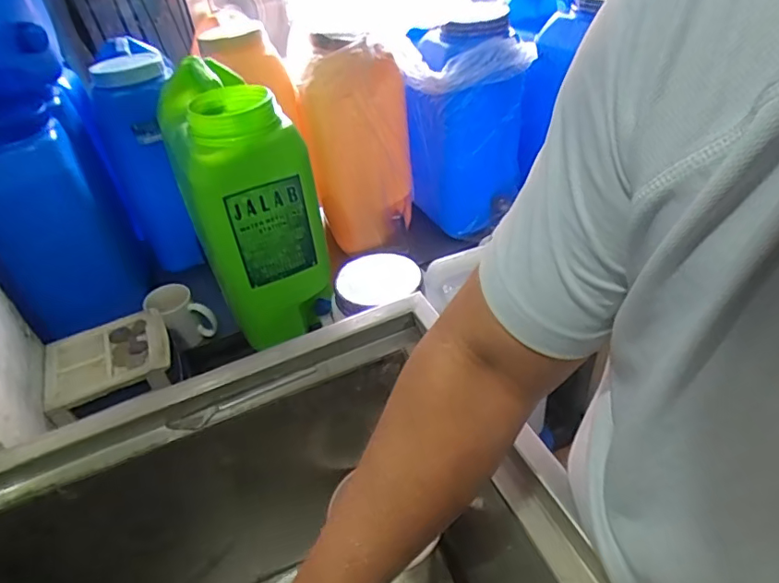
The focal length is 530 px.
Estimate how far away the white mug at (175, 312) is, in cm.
93.0
